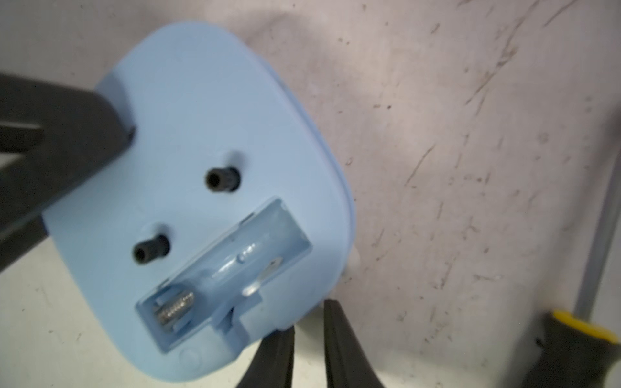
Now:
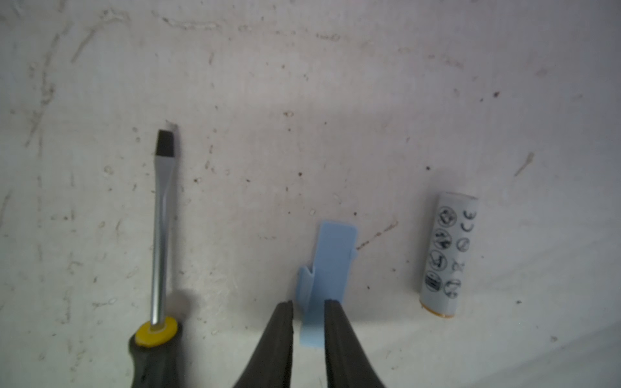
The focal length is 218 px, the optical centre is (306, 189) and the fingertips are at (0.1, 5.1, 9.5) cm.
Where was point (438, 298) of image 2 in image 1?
out of view
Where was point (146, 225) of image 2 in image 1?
[565, 203]
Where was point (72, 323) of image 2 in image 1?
[445, 290]
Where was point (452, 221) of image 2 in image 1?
out of view
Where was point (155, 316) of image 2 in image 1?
[572, 306]
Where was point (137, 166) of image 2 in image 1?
[577, 137]
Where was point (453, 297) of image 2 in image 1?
out of view
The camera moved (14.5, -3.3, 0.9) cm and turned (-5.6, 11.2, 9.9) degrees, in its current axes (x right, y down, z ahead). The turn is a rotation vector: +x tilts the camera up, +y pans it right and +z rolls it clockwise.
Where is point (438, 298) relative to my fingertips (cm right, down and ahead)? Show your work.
Match in image 1: out of view, so can't triangulate
Depth by eye ≈ 9.2 cm
Right of the camera ≈ 5.5 cm
Down from the camera ≈ 4.3 cm
Offset = (right, down, depth) - fingertips = (5.5, 4.3, 9.2) - (0.1, 5.1, 9.5) = (5.4, -0.8, -0.3) cm
Between the fingers? no
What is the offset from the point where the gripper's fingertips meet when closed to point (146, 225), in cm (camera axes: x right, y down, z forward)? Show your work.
Match in image 1: (565, 203)
Lens distortion: small
With the camera's turn undone = (565, 203) rotated by (5.6, -11.2, -9.9) degrees = (479, 147)
Disparity in x = 479 - 146 = 333 px
Pixels from centre = 479 - 306 = 173 px
Depth = (focal length · move right - pixels from centre · move ahead) / disparity = (218 · 14.5 - 173 · 0.9) / 333 = (3161 - 155.7) / 333 = 3005.3 / 333 = 9.0 cm
Right of the camera = (x - centre x) · depth / focal length = (146 - 306) · 9.0 / 218 = -6.6 cm
Down from the camera = (y - centre y) · depth / focal length = (225 - 189) · 9.0 / 218 = 1.5 cm
Offset = (right, down, depth) - fingertips = (-6.6, 1.5, 9.0) - (0.1, 5.1, 9.5) = (-6.7, -3.6, -0.5) cm
Between the fingers? no
